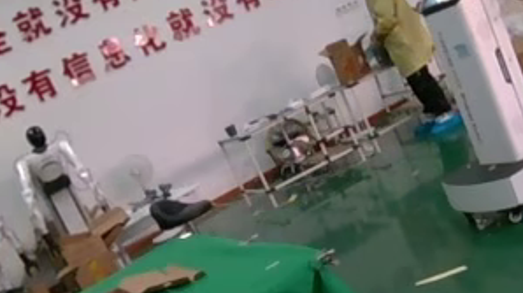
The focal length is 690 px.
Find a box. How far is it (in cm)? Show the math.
Pixel: (350, 60)
Endpoints: (335, 42), (360, 78)
Apparent span = √((360 - 335)² + (78 - 42)²) = 44 px
True span ≈ 38.2 cm
Depth = focal length × true span / apparent span = 690 × 38.2 / 44 = 599.0 cm
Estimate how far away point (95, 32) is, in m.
5.927
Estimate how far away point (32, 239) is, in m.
5.688
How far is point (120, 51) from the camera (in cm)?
600.1
